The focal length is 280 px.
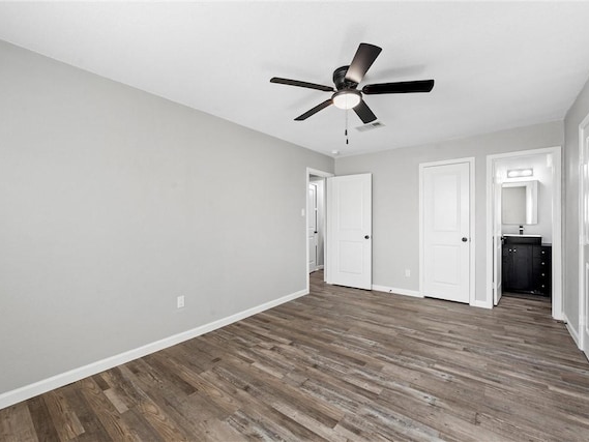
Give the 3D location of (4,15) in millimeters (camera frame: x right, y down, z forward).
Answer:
(-1800, -1280, 1723)

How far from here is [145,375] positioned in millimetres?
2316

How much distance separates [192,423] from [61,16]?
106 inches

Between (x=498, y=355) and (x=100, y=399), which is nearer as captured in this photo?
(x=100, y=399)

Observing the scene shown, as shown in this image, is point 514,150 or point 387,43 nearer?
point 387,43

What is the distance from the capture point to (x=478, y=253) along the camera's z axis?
13.4ft

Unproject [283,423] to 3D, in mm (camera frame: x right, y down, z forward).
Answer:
(-71, 1278, 1746)

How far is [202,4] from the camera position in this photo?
1.65 meters

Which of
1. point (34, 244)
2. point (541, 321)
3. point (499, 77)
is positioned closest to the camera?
point (34, 244)

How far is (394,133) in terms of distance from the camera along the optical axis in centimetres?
398

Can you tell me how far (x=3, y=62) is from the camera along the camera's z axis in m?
1.95

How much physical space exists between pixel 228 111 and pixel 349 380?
9.81 ft

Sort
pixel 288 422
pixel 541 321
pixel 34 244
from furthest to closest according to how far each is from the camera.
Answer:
pixel 541 321 → pixel 34 244 → pixel 288 422

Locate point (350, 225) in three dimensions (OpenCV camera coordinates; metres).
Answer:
(1.06, 0.08, 5.24)

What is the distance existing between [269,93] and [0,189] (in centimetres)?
225

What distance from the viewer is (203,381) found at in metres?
2.21

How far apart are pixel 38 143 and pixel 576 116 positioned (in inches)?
195

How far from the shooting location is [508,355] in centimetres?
260

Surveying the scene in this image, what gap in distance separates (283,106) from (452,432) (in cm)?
309

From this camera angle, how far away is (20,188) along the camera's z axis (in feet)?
6.58

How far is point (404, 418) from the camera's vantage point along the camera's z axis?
178 centimetres

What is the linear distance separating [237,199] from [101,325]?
1929 millimetres

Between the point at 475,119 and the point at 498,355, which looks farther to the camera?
the point at 475,119
